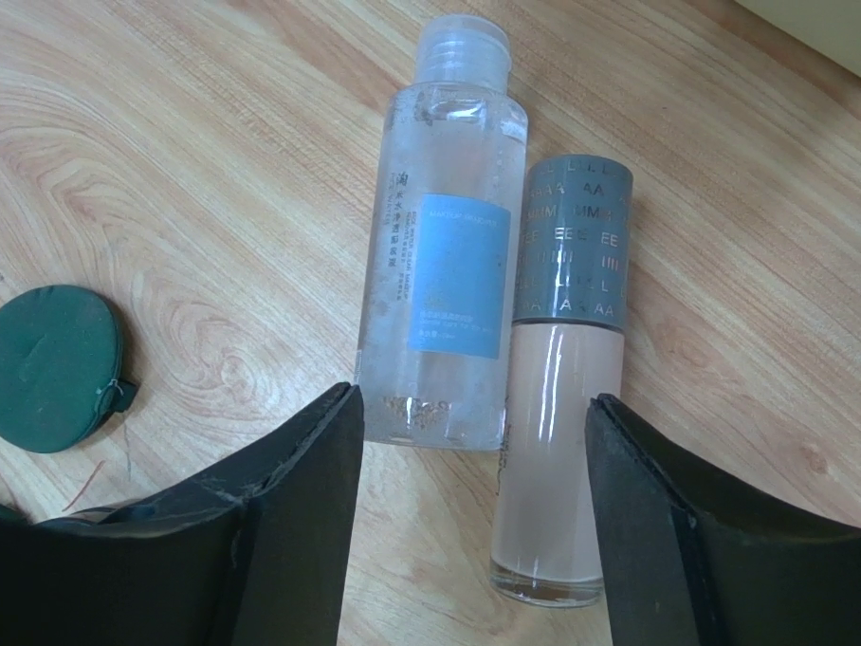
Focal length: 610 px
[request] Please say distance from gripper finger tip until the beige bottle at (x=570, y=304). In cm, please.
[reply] 3.6
